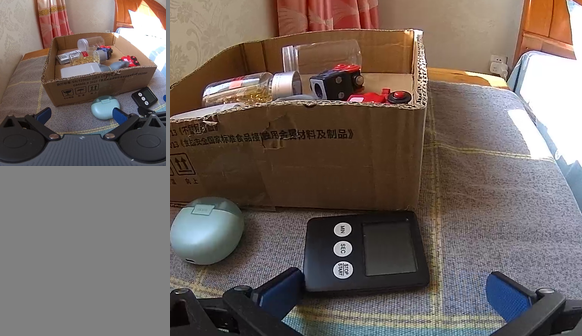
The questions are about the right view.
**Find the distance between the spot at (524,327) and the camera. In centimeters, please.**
5.8 cm.

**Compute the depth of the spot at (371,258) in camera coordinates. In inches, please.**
5.9 in.

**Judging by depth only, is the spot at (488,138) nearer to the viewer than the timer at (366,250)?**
No.

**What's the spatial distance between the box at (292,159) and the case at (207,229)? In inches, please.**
2.8 in.

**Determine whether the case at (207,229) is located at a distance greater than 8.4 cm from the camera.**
Yes.

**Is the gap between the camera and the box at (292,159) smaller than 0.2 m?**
Yes.

